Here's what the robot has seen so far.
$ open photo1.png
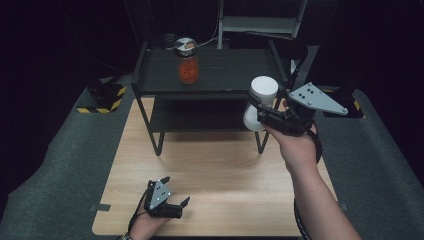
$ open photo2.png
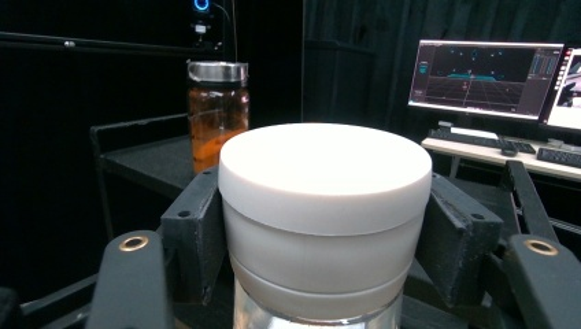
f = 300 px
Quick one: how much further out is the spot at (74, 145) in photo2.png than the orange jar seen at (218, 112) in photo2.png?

71.2 cm

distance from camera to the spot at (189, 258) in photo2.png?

7.1 cm

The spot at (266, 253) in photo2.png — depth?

7.0 cm

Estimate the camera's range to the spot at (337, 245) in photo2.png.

6.5 cm

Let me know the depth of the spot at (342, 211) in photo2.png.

6.2 cm

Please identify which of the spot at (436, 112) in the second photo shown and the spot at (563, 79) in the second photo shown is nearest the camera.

The spot at (563, 79) in the second photo shown

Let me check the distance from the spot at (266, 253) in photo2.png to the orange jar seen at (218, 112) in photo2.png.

21.4 cm

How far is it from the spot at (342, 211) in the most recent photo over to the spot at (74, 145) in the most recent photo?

116.8 cm

